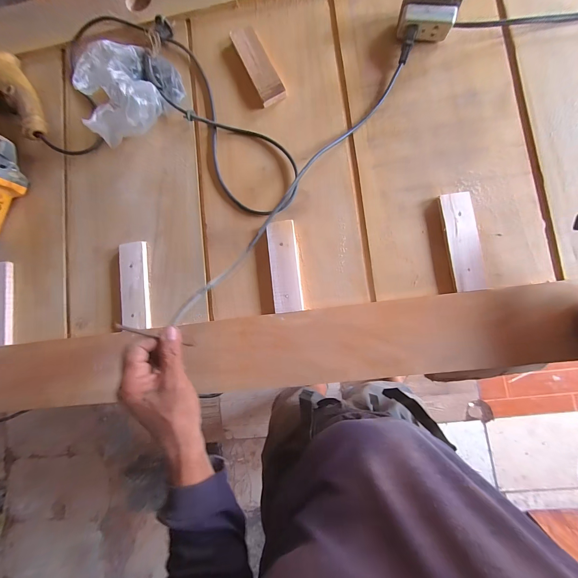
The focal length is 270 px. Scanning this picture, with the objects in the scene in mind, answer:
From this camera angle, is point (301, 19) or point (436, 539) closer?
point (436, 539)

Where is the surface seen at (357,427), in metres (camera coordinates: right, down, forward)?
(0.093, 0.187, 0.371)

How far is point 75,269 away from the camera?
19.69 inches

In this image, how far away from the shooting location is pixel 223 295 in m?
0.462

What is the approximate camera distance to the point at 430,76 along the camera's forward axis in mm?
455

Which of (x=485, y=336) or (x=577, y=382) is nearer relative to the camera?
(x=485, y=336)

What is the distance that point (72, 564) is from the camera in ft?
4.250

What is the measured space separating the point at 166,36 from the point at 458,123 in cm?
53.5

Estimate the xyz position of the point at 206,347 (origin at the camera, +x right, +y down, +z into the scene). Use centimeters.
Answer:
(-13.5, 9.5, 44.8)

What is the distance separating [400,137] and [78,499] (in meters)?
1.974

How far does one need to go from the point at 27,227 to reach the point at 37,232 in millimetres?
21

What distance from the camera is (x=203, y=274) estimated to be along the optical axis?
0.474 m

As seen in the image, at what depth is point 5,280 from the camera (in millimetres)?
499

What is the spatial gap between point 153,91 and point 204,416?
1.275 m

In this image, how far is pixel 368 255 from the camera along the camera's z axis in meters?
0.442

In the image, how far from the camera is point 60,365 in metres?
0.479

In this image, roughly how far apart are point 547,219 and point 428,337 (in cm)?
25.2

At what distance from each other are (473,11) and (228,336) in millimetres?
665

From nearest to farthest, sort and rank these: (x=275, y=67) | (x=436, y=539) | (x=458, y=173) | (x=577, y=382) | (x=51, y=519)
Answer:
(x=436, y=539) → (x=458, y=173) → (x=275, y=67) → (x=577, y=382) → (x=51, y=519)

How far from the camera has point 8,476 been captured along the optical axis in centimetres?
137.8

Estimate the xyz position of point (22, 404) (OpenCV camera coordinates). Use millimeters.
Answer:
(-461, 199, 475)

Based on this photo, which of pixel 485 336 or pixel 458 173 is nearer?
pixel 485 336

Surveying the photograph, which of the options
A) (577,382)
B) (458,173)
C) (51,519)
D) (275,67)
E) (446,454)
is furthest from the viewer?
(51,519)
